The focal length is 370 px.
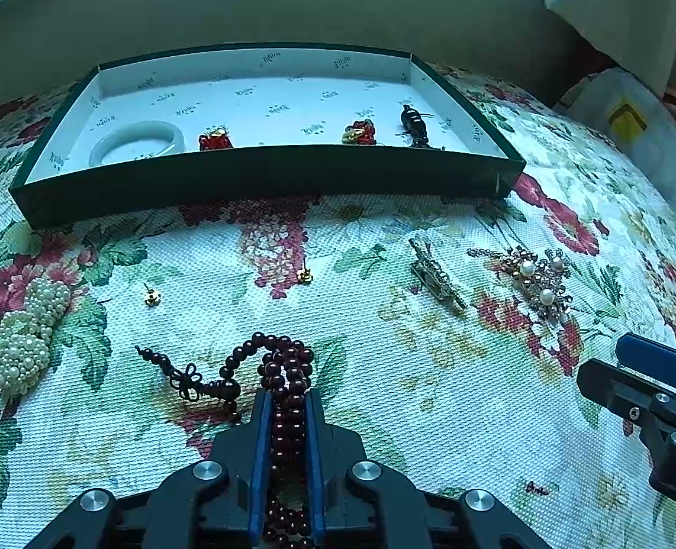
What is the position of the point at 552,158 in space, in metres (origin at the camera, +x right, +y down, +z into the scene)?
(0.232, -0.128, 0.329)

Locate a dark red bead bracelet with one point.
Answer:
(286,379)

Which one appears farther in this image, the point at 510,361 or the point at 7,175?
the point at 7,175

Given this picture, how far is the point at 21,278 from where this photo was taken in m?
0.146

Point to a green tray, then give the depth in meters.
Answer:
[265, 184], 0.199 meters

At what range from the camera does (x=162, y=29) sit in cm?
40.5

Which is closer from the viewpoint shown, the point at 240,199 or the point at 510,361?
the point at 510,361

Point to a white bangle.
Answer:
(138, 139)

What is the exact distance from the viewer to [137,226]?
0.181 metres

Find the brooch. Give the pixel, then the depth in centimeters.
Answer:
(534, 281), 19.1 centimeters

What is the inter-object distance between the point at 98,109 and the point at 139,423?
0.298m

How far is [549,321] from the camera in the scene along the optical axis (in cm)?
18.8

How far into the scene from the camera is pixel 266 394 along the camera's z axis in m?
0.107

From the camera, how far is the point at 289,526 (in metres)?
0.092

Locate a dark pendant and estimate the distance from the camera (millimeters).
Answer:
(414, 122), 275 millimeters

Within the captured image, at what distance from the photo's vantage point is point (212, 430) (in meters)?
0.124

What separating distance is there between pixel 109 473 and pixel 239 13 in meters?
0.578

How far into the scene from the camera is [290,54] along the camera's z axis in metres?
0.321

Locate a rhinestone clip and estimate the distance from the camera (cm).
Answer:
(437, 281), 18.3 cm

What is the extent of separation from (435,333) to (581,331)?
0.108 metres

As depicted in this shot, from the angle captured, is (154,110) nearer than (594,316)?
No

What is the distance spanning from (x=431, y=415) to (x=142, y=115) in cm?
30.5

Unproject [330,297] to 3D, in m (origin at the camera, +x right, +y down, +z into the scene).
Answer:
(-0.004, 0.011, 0.171)
